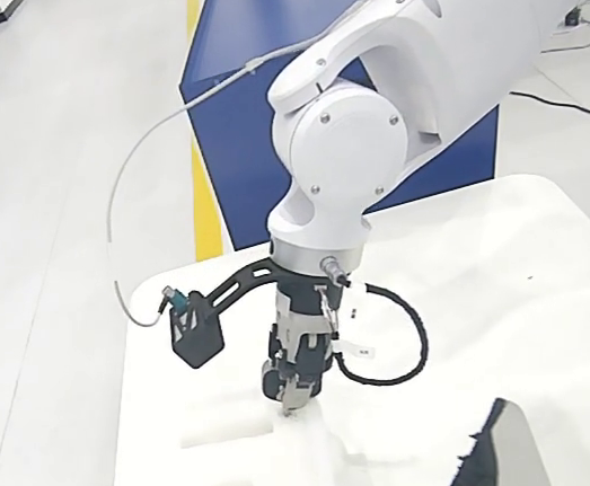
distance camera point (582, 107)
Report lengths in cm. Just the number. 211.6
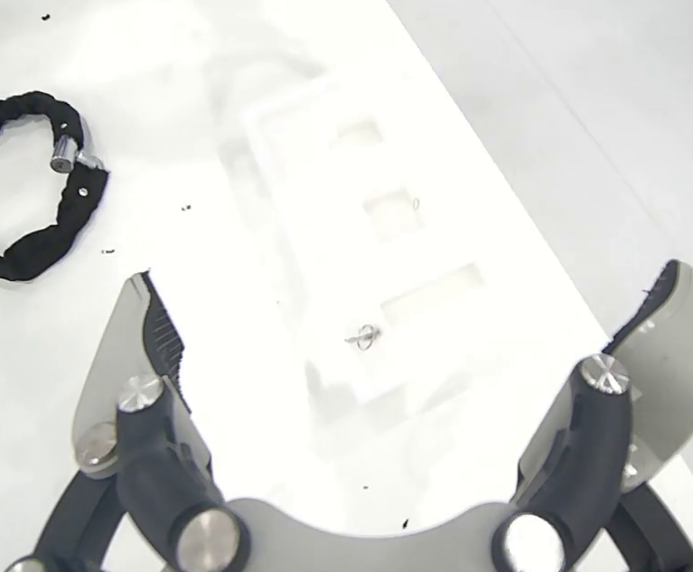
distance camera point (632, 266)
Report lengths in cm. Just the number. 104.5
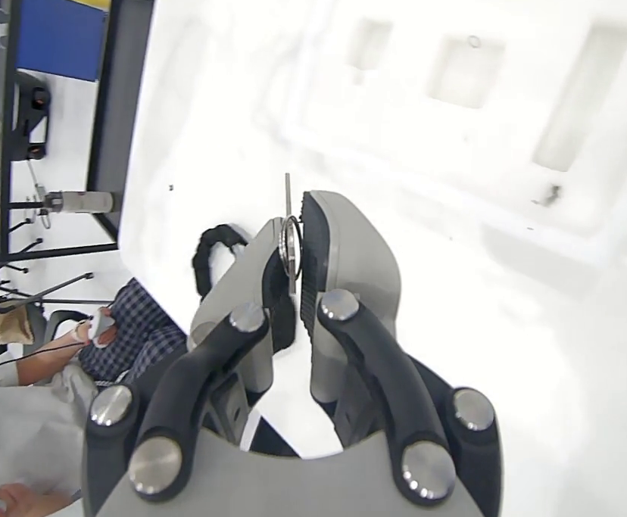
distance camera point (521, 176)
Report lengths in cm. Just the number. 25.7
